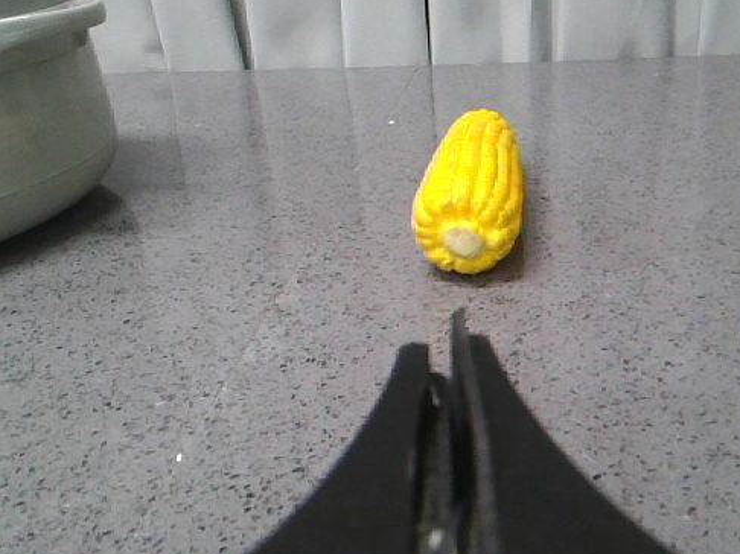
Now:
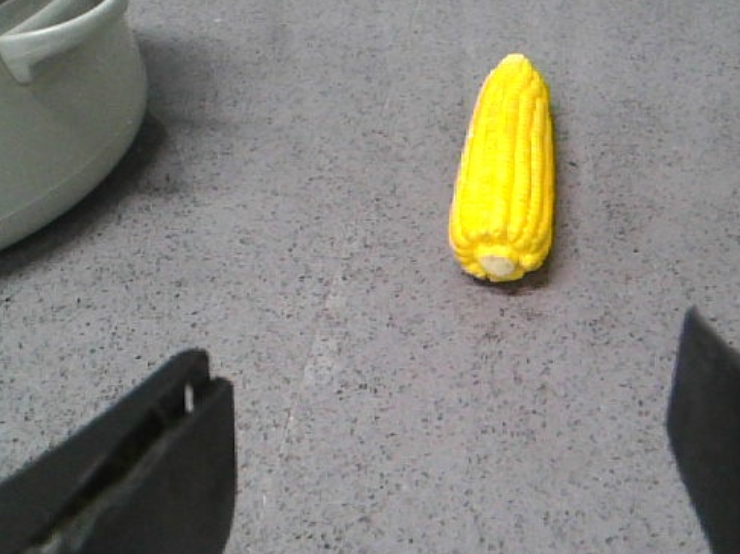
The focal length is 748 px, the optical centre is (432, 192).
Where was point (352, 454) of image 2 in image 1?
[291, 414]
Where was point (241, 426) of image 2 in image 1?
[164, 397]
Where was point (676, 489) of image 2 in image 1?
[674, 429]
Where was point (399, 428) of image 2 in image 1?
[349, 391]
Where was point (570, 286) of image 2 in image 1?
[543, 279]
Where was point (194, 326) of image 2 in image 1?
[126, 322]
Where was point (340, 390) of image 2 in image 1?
[284, 364]
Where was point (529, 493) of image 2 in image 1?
hidden
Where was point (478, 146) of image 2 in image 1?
[443, 154]
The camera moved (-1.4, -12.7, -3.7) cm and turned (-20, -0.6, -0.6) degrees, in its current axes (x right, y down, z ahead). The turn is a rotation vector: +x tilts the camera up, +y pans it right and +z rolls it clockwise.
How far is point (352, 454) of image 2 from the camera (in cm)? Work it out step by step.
Match in image 1: (291, 414)
Lens distortion: small
With the camera's turn undone = (291, 414) rotated by (20, 0.6, 0.6) degrees = (304, 145)
Parallax in y = 145 − 454 = -309 px
Pixels from centre = 145 − 192 = -47 px
Depth = (focal length × move down − pixels from centre × move ahead) / parallax = (748 × (-12.7) − (-47) × (-3.7)) / (-309) = (-9499.6 − 173.9) / (-309) = -9673.5 / (-309) = 31.3 cm
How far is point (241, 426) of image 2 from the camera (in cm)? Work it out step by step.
Match in image 1: (164, 397)
Lens distortion: small
With the camera's turn undone = (164, 397) rotated by (20, 0.6, 0.6) degrees = (180, 128)
Parallax in y = 128 − 426 = -298 px
Pixels from centre = 128 − 192 = -64 px
Depth = (focal length × move down − pixels from centre × move ahead) / parallax = (748 × (-12.7) − (-64) × (-3.7)) / (-298) = (-9499.6 − 236.8) / (-298) = -9736.4 / (-298) = 32.7 cm
